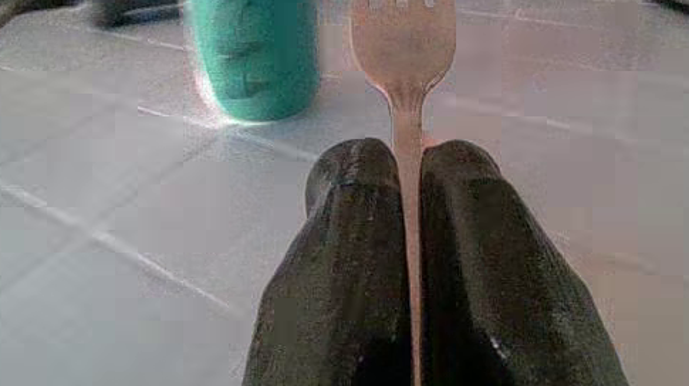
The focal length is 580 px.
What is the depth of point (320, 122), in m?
0.348
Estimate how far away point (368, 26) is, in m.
0.126
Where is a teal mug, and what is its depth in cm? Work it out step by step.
Position in the image: (253, 4)
Opposite edges: (194, 41), (316, 35)
Size in the image = sqrt((316 - 194)^2 + (41 - 35)^2) = 122 px
Physical size: about 6.9 cm
Depth = focal length * physical size / size in the image = 580 * 6.9 / 122 = 32.8 cm
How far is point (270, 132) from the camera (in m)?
0.339
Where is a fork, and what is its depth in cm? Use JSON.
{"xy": [404, 43], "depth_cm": 12.4}
